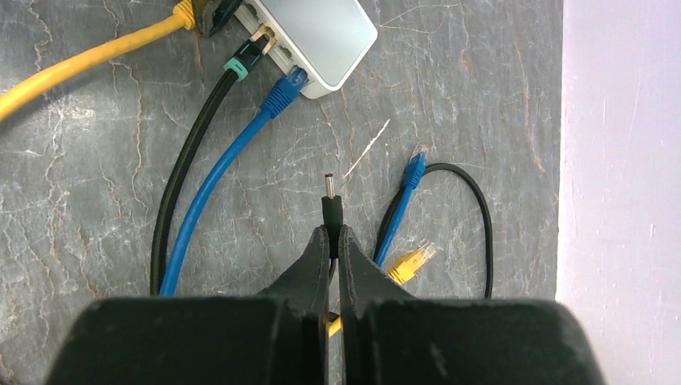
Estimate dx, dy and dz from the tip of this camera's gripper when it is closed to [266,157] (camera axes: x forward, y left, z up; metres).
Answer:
(0.062, 0.043, 0.039)

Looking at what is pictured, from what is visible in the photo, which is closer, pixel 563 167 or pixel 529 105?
pixel 529 105

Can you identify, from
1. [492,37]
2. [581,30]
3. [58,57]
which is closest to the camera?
[58,57]

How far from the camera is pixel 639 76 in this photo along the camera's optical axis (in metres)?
0.460

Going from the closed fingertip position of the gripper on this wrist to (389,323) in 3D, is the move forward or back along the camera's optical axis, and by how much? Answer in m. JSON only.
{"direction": "back", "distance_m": 0.117}

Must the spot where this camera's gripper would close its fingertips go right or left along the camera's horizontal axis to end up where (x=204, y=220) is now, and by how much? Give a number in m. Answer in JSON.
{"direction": "left", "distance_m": 0.072}

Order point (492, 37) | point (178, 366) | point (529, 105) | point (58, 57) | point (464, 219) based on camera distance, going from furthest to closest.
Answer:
point (529, 105)
point (492, 37)
point (464, 219)
point (58, 57)
point (178, 366)

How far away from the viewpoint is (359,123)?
0.853ft

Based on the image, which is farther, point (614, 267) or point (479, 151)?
point (614, 267)

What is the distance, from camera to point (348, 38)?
0.733 ft

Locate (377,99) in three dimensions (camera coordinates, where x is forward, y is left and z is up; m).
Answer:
(0.273, -0.031, 0.075)

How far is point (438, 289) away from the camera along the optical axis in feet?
1.048

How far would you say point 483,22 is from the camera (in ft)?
1.240

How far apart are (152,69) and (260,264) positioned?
120 millimetres

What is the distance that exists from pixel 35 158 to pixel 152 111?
0.168 feet

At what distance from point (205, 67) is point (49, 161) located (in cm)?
8.7

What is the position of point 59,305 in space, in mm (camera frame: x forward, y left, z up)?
(149, 121, -49)

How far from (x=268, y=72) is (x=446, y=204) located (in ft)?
0.669

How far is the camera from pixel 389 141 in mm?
280

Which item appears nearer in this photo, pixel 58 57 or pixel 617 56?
pixel 58 57

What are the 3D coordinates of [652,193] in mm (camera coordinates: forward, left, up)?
(439, -401, 0)

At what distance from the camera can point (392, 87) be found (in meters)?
0.284

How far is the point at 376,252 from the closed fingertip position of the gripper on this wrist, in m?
0.126

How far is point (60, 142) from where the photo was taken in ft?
0.491

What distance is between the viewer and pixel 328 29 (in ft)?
0.696

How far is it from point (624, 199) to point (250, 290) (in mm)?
507

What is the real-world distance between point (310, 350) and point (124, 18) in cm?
18.5
